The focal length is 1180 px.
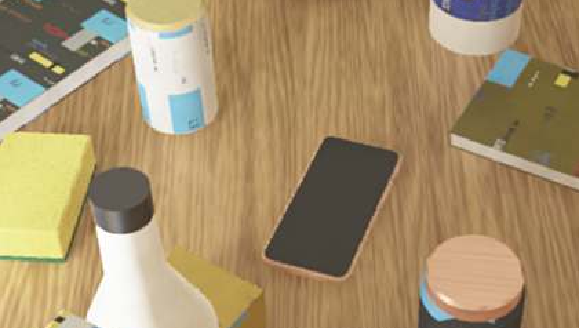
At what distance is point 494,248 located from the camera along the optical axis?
746 millimetres

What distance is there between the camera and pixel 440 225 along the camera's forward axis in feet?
3.134

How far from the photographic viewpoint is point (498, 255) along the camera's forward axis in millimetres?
742

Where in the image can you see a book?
(578, 131)

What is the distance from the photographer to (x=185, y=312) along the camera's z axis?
0.632 m
